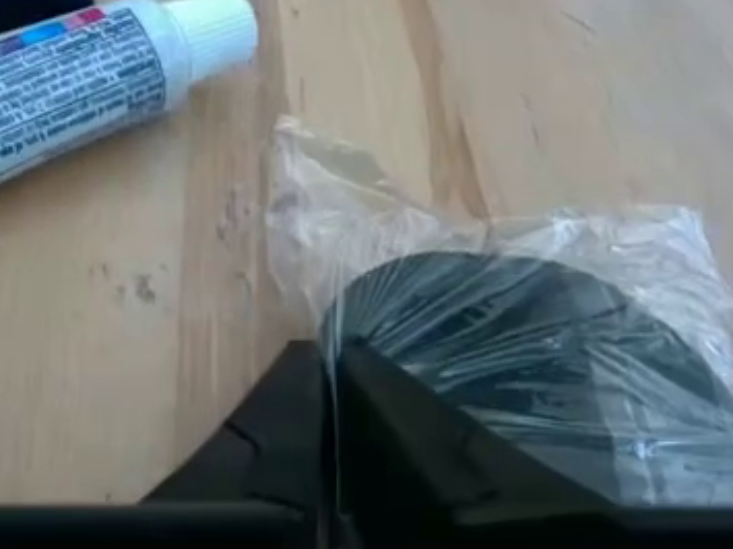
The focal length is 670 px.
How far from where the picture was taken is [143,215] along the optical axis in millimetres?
109

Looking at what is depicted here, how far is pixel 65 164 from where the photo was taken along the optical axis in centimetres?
10.7

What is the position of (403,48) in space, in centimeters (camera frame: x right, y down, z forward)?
(0.8, -5.2, 15.4)

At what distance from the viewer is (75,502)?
0.278 feet

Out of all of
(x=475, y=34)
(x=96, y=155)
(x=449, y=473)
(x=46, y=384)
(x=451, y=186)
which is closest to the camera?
(x=449, y=473)

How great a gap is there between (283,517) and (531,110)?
143 millimetres

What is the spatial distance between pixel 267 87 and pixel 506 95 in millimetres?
59

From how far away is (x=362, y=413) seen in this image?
85 mm

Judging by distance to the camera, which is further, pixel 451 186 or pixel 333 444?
pixel 451 186

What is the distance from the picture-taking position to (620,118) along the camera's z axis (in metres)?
0.174

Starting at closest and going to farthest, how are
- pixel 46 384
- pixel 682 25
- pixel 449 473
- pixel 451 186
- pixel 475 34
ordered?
pixel 449 473 < pixel 46 384 < pixel 451 186 < pixel 475 34 < pixel 682 25

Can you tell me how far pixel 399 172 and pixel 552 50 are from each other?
6.8 cm

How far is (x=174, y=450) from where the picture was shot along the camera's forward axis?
0.094 m

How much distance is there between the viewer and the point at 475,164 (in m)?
0.146

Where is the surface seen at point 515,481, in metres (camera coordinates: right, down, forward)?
(0.013, 0.019, 0.065)

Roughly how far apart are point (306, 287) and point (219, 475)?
0.184ft

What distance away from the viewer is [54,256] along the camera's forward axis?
9.9 cm

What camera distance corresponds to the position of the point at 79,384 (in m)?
0.092

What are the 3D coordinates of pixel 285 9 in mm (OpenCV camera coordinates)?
(-18, -59, 145)

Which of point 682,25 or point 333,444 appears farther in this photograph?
point 682,25

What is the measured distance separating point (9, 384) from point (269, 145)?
6.4 centimetres

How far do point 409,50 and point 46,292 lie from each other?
0.324 feet

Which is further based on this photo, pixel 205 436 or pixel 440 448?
pixel 205 436
